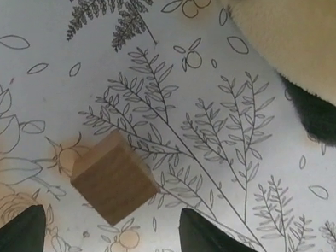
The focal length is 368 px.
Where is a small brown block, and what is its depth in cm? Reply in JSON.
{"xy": [113, 177], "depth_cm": 13.8}
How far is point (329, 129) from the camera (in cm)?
15.1
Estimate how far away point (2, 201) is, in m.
0.17
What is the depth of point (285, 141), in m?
0.16
